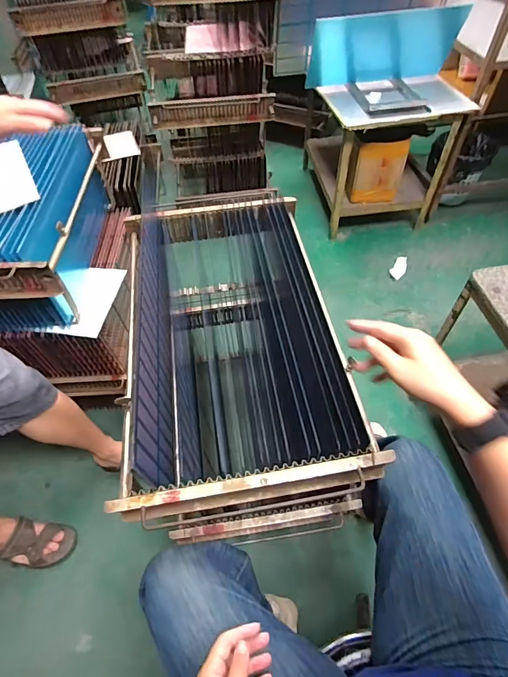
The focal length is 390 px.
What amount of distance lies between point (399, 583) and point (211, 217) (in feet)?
2.65

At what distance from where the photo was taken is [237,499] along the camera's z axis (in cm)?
62.4

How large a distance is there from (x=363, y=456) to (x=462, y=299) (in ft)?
1.69

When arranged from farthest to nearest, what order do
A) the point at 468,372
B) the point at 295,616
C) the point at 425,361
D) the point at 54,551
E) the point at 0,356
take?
1. the point at 468,372
2. the point at 54,551
3. the point at 295,616
4. the point at 0,356
5. the point at 425,361

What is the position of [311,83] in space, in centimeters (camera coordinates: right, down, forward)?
(21.2, -94.5, 143.3)

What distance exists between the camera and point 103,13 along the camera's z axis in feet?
4.98

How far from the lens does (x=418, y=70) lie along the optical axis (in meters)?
1.36

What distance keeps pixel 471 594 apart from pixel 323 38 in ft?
5.23

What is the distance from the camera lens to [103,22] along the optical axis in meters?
1.54

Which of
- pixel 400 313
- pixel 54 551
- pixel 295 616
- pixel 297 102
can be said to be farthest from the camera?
pixel 297 102

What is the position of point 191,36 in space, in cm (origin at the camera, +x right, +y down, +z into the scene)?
(-21.3, -103.2, 132.0)

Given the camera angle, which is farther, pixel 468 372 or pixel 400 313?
pixel 400 313

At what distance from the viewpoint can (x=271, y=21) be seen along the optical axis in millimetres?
1141

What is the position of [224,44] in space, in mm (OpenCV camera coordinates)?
(-92, -912, 1200)

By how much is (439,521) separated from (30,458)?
3.692 ft

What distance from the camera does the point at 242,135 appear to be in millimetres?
1408

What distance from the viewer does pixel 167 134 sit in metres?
1.82

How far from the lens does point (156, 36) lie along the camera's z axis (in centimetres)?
165.2

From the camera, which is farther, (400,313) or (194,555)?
(400,313)

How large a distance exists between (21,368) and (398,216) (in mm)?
1589

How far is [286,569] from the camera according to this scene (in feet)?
3.16

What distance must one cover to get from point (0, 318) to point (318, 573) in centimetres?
97.7

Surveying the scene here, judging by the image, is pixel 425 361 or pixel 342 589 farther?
pixel 342 589
